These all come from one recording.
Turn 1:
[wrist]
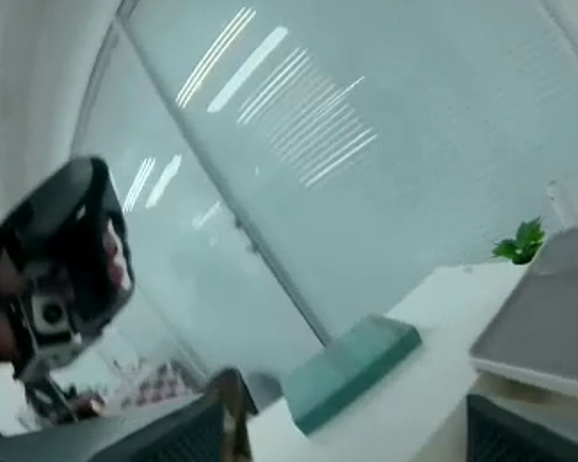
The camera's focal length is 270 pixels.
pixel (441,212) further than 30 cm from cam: Yes
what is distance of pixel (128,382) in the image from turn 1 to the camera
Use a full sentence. Looking through the camera, pixel (128,382) in the image from turn 1 is about 183.6 cm away.
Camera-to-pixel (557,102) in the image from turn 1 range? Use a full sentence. By my estimate, pixel (557,102) in the image from turn 1 is 40.1 cm from the camera.
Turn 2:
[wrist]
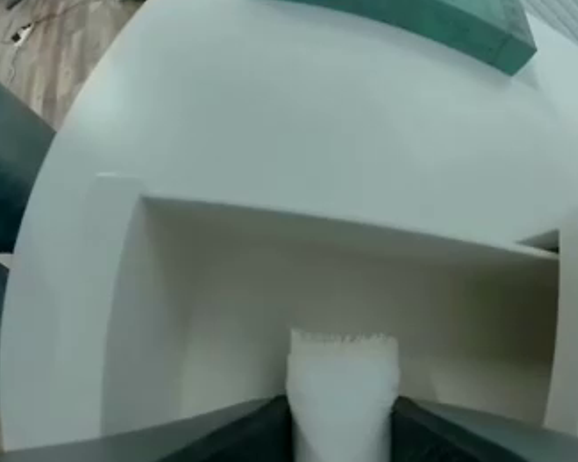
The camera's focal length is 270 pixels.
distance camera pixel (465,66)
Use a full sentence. Pixel (465,66) has a depth from the camera of 18.3 cm.
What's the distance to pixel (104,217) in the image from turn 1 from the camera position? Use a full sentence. The camera depth at pixel (104,217) in the image from turn 1 is 18.0 cm.
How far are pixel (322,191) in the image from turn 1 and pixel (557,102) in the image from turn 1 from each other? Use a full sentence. The direct distance between pixel (322,191) in the image from turn 1 and pixel (557,102) in the image from turn 1 works out to 65.3 cm.
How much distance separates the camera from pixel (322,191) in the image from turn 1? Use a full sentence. The camera's distance to pixel (322,191) in the image from turn 1 comes out to 80.2 cm.
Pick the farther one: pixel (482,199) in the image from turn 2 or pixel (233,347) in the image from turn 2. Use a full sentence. Between pixel (482,199) in the image from turn 2 and pixel (233,347) in the image from turn 2, the more distant from the lens is pixel (482,199) in the image from turn 2.
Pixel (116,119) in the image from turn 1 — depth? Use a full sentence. The z-distance from the camera to pixel (116,119) in the image from turn 1 is 125.5 cm.
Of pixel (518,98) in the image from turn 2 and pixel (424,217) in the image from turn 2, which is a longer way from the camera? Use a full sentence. When pixel (518,98) in the image from turn 2 and pixel (424,217) in the image from turn 2 are compared by camera distance, the farther is pixel (518,98) in the image from turn 2.
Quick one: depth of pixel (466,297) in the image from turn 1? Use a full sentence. From where the picture was taken, pixel (466,297) in the image from turn 1 is about 43.7 cm away.
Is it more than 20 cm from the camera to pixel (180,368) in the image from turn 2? No
